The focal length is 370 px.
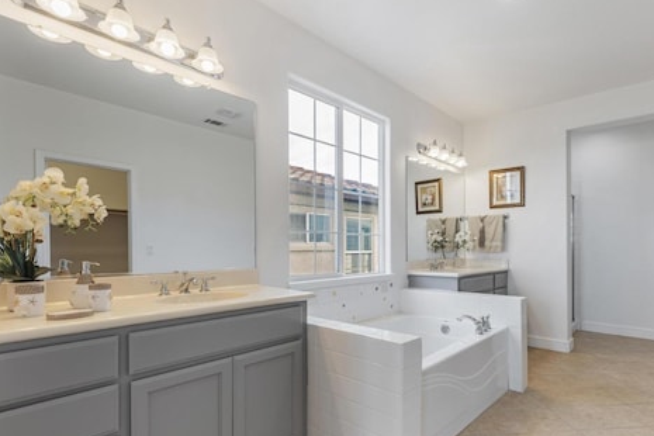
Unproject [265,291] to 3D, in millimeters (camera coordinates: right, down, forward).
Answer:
(-324, 411, 2081)

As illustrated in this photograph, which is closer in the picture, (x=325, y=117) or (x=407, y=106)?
(x=325, y=117)

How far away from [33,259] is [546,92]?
4.17 meters

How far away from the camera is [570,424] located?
2.12 meters

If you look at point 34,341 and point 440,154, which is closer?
point 34,341

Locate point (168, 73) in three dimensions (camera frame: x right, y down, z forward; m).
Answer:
(-0.82, -0.76, 2.18)

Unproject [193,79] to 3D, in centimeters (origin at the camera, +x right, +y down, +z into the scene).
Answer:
(-72, -75, 224)

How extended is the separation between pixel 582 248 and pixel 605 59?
8.43ft

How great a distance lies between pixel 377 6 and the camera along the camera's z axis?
2516 millimetres

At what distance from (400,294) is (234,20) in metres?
2.52

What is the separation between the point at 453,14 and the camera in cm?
253

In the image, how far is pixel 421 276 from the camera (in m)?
3.60

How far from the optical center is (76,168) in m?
1.85

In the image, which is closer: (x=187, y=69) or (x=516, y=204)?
(x=187, y=69)

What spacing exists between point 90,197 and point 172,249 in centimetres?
45

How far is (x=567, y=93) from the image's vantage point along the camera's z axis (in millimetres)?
3634

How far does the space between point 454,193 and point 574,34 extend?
2.00m

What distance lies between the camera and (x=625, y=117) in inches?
135

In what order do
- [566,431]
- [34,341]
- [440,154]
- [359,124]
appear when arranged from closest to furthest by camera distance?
[34,341], [566,431], [359,124], [440,154]

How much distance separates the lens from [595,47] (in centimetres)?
279

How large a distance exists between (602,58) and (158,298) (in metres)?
3.68

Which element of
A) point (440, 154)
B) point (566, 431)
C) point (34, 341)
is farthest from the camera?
point (440, 154)

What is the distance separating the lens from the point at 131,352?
1404mm
